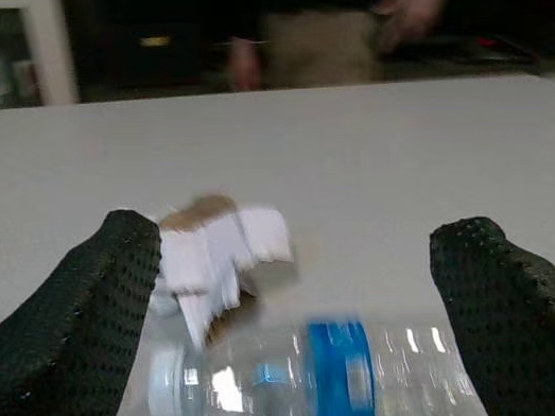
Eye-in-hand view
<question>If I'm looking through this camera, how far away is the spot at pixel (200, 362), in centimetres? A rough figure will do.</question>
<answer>Around 20 centimetres.</answer>
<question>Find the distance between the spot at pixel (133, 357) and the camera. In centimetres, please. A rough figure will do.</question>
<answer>Maybe 9 centimetres.</answer>
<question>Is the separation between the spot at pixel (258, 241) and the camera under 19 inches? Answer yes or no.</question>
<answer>yes</answer>
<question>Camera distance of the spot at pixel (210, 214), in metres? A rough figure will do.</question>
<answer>Estimated at 0.27 metres.</answer>
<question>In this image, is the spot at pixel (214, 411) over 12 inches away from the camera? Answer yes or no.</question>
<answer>no</answer>
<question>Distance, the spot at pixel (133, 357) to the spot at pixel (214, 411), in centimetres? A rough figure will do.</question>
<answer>~12 centimetres</answer>
